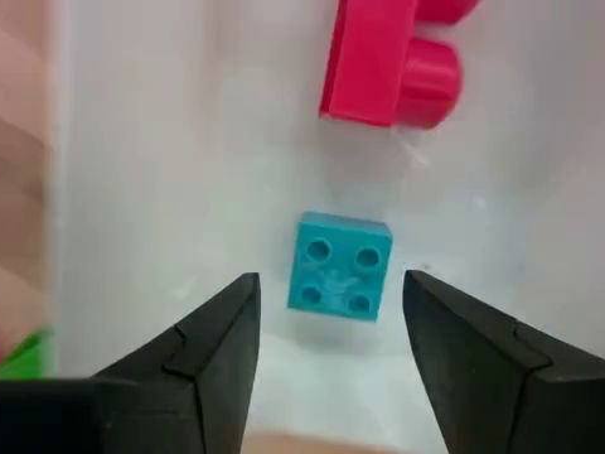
[request] what is distance of the teal brick near 339,267 to the camera
Use cm. Round it. Just the number.
[reply] 14
[request] How far into the scene is the pink brick near 390,63, counting from the camera, in cm? Round it. Just the number.
[reply] 11
[request] Report the depth value at the point at 367,227. Use cm. Round it. Just the number.
[reply] 15
